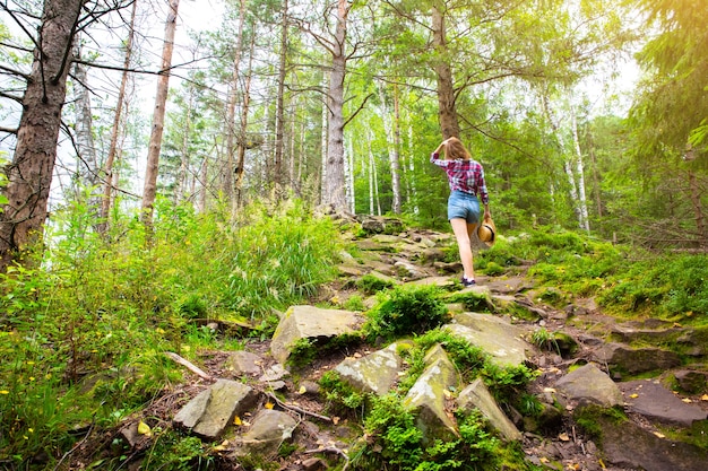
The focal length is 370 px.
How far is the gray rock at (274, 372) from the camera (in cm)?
299.4
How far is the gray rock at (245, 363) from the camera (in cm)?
311.1
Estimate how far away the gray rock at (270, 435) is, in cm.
226.2
